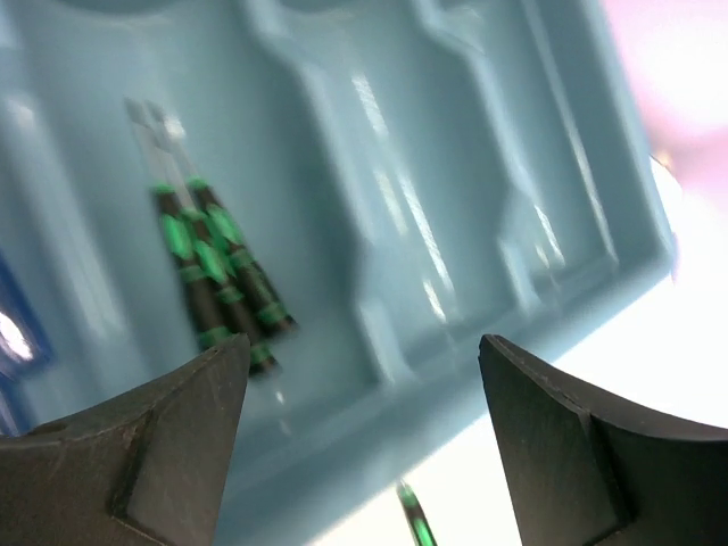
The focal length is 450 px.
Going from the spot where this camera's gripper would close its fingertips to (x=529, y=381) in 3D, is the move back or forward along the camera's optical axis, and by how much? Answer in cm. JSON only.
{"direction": "back", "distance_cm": 4.5}

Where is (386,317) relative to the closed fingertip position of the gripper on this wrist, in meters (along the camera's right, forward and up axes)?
(0.011, 0.103, 0.000)

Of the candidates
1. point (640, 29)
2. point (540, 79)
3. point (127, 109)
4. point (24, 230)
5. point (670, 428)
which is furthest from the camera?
point (640, 29)

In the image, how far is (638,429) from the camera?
0.224 feet

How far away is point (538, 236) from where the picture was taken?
1.249 ft

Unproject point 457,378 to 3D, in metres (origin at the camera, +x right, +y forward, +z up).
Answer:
(0.045, 0.229, -0.052)

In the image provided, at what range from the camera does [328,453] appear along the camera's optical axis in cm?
19.6

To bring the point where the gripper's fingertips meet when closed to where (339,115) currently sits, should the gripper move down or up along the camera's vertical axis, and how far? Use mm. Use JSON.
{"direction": "up", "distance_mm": 106}

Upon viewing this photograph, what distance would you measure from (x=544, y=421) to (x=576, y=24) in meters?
0.352

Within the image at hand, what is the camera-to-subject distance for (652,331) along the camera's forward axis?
48.3 cm

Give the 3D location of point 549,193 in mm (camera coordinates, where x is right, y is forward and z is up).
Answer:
(155, 383, 70)

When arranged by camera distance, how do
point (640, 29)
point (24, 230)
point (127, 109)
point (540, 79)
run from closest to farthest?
point (24, 230) < point (127, 109) < point (540, 79) < point (640, 29)

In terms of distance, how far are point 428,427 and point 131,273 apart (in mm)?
164

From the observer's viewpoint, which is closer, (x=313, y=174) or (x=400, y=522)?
(x=313, y=174)

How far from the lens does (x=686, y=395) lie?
461 millimetres

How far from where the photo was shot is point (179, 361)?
228 mm

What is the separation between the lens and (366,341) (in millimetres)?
254

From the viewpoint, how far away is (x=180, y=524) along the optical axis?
0.094 m

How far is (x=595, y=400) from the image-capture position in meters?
0.087

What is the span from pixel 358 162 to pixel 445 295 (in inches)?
5.05

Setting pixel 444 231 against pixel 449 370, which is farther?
pixel 444 231

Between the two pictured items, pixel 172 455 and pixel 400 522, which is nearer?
pixel 172 455

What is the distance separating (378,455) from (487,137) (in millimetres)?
211

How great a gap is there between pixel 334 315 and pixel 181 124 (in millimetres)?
138

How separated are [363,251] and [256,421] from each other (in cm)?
10.4

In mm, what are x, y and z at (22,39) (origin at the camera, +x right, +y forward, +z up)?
(-157, 200, 107)

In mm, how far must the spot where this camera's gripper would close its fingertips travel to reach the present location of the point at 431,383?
94
